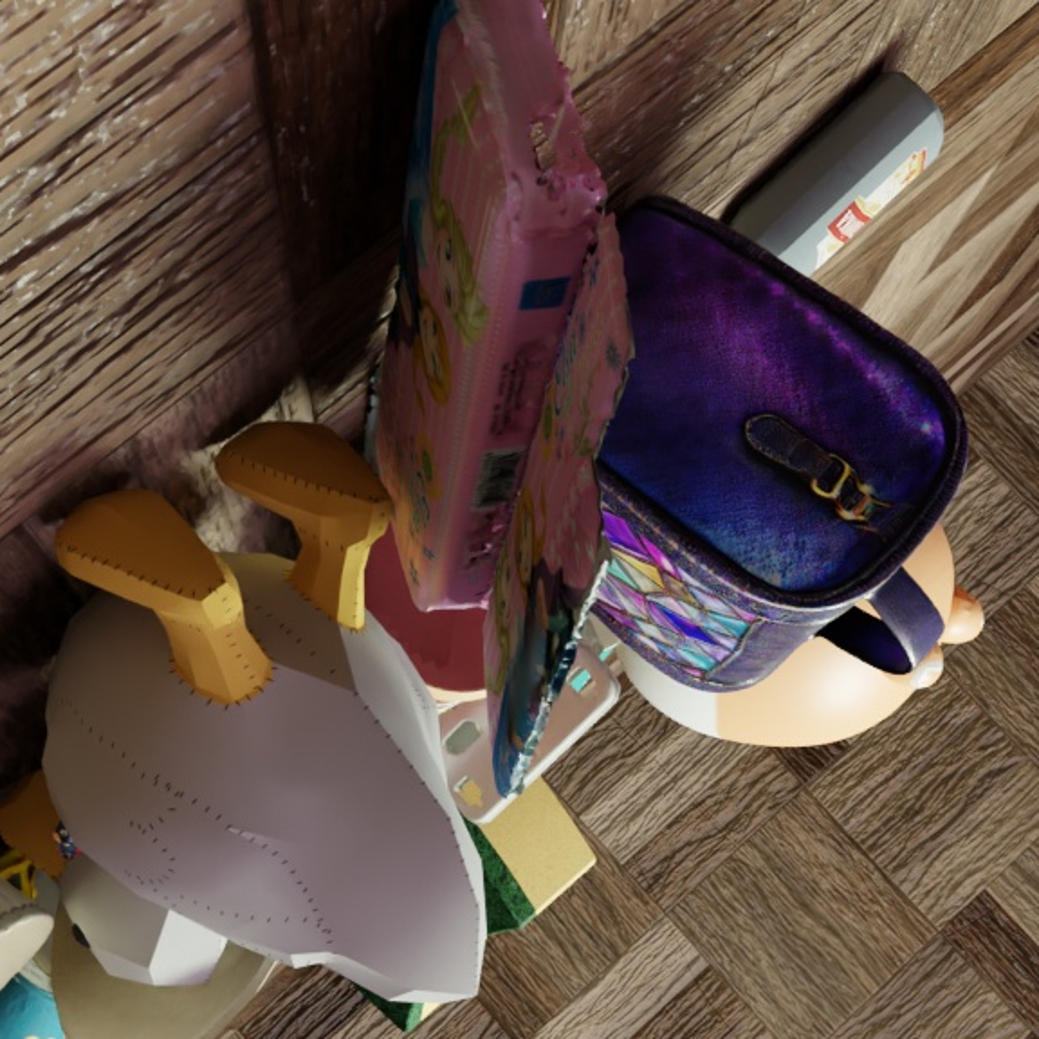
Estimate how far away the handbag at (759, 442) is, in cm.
74.0
